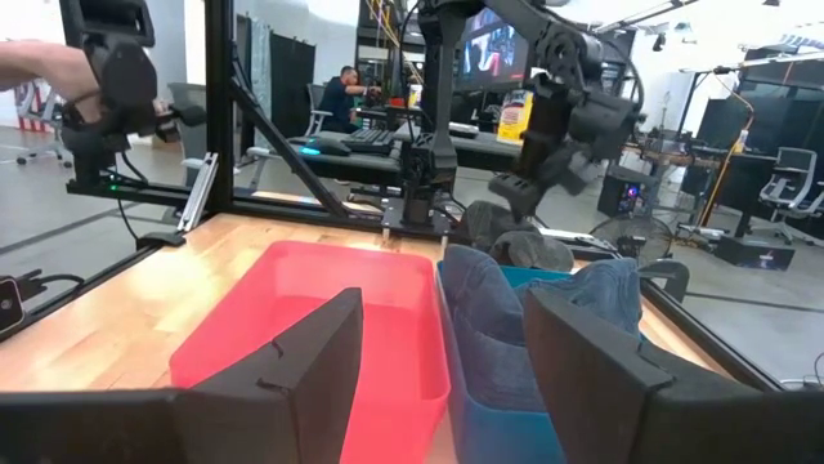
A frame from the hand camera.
Query: As the gripper's camera sees it, which way, up or down, to aim at the blue bin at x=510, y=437?
Result: Down
Query: How far must I translate sideways so my jaws align with the blue bin?
Result: 2.2 in to the right
Query: Advance the TCP 6 in along its approach direction: would it remain short of the blue bin?
Result: No
